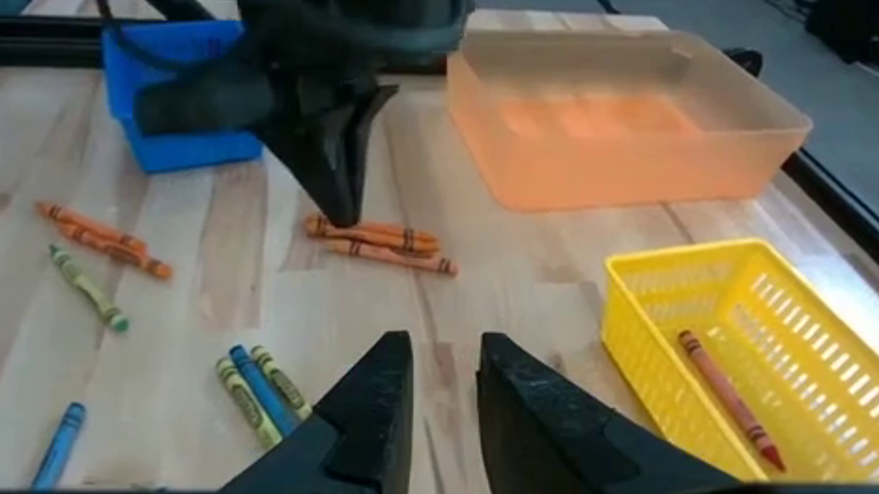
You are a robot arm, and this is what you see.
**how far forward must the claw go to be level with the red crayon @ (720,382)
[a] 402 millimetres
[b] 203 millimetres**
b

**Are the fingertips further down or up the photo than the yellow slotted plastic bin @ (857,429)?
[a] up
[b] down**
a

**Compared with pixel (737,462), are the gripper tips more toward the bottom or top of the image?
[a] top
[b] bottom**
a

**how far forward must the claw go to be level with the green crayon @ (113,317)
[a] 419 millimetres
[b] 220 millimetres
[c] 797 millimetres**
b

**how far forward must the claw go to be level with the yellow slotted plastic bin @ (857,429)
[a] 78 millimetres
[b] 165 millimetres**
b

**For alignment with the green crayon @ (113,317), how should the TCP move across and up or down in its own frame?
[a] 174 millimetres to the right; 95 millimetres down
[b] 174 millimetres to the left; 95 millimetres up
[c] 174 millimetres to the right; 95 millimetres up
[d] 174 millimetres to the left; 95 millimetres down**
d

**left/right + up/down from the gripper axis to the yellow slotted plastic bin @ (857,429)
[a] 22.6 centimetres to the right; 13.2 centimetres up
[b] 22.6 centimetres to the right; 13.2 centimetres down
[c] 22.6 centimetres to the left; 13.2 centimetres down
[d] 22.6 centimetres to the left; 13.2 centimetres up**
b

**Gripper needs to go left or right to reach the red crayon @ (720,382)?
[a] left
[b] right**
b

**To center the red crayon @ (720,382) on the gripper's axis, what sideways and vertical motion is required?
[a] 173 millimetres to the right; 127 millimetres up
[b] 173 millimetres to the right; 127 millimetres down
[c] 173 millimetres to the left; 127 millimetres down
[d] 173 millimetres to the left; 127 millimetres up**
b

